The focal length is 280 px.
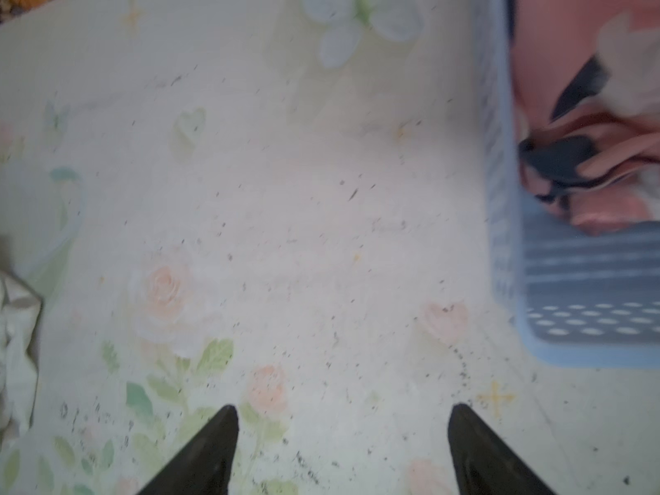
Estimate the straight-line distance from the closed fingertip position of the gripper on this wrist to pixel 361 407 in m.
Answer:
0.167

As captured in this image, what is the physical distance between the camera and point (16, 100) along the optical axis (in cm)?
38.0

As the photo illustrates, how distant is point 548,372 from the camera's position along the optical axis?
0.193 meters

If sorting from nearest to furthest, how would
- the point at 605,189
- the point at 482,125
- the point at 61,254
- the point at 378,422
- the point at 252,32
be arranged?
1. the point at 605,189
2. the point at 482,125
3. the point at 378,422
4. the point at 252,32
5. the point at 61,254

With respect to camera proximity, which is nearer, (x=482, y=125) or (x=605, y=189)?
(x=605, y=189)

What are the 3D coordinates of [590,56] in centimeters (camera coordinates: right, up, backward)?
(13.2, 9.0, -13.6)

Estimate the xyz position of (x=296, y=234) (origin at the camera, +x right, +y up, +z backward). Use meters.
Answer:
(-0.030, 0.010, -0.258)

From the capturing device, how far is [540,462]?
0.637 ft

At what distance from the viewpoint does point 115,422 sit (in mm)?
329

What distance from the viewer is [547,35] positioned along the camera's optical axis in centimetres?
13.9

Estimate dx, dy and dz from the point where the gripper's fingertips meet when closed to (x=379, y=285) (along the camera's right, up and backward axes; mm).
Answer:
(38, 23, -141)

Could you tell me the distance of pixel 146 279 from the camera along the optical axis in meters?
0.313

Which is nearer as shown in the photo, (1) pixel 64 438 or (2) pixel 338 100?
(2) pixel 338 100

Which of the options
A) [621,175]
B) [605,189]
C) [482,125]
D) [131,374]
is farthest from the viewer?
[131,374]

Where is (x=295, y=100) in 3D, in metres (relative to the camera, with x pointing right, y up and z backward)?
(-0.031, 0.124, -0.259)

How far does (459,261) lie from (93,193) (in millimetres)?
400

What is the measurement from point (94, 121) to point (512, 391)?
0.491m

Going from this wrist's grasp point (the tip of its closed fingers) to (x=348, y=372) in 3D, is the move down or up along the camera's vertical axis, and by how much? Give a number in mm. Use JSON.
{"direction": "down", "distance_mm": 50}

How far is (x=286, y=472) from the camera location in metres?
0.261

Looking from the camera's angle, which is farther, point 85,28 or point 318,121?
point 85,28

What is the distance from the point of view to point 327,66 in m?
0.249

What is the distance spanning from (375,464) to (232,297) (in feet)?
0.639

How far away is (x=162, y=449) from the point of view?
307 millimetres

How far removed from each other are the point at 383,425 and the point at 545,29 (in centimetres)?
27.3

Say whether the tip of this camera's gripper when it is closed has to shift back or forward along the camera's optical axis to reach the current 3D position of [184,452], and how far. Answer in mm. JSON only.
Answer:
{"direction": "back", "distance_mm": 20}

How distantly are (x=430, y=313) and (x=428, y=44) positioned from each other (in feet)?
0.660

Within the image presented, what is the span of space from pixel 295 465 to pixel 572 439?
9.09 inches
